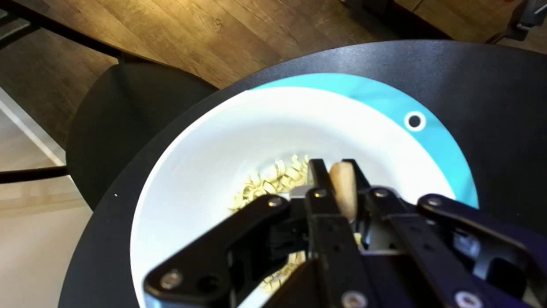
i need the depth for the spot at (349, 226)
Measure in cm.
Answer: It's roughly 10.0 cm from the lens.
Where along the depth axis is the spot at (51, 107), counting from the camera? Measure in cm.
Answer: Roughly 143.3 cm.
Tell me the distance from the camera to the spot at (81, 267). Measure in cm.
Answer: 51.9 cm from the camera.
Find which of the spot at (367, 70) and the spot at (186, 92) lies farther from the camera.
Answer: The spot at (186, 92) is more distant.
